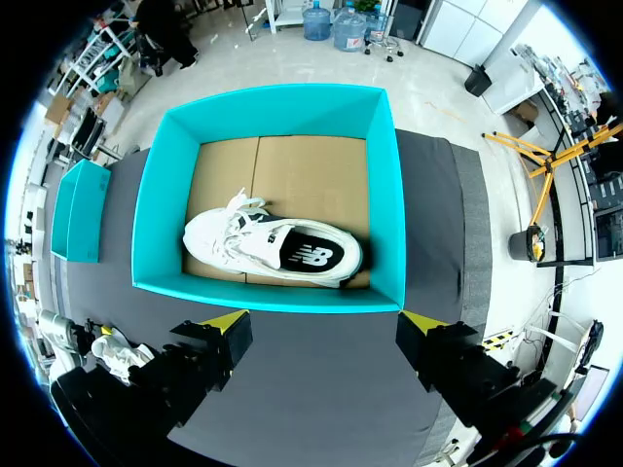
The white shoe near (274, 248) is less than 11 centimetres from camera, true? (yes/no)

No

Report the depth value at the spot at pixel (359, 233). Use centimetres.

About 34.5 centimetres.

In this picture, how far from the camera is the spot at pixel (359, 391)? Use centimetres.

Looks like 31.8 centimetres.

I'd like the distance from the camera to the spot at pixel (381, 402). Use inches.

The depth is 12.4 inches.

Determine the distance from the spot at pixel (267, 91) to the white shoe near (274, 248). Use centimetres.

About 22.8 centimetres, straight-line.

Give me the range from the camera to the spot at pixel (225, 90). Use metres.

Depth: 1.225 metres.

